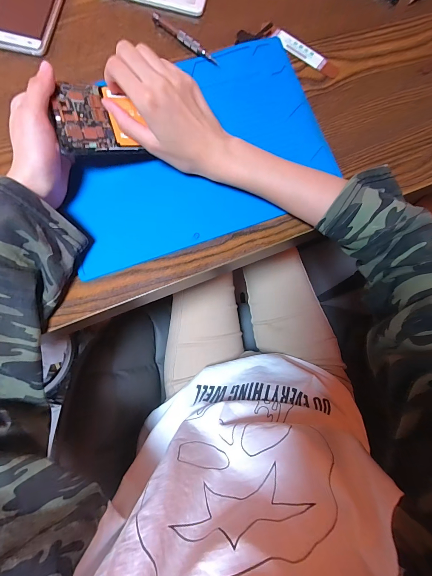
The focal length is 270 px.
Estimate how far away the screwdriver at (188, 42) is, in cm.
33.8
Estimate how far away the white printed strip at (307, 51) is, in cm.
35.3
